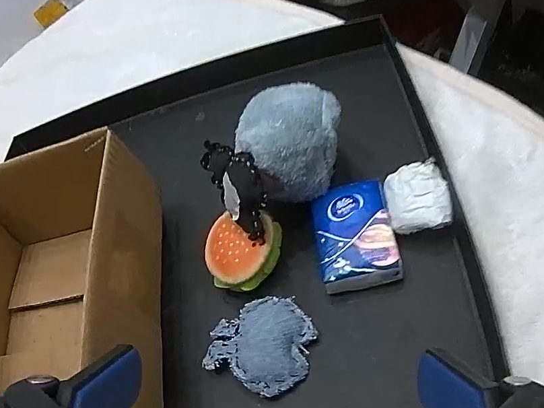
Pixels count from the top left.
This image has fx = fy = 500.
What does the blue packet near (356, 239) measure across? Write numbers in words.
Fifty millimetres.

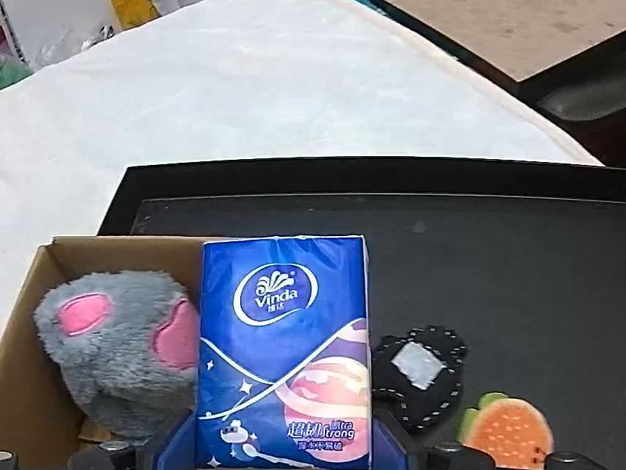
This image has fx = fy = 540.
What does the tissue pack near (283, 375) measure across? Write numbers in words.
Forty-five millimetres.

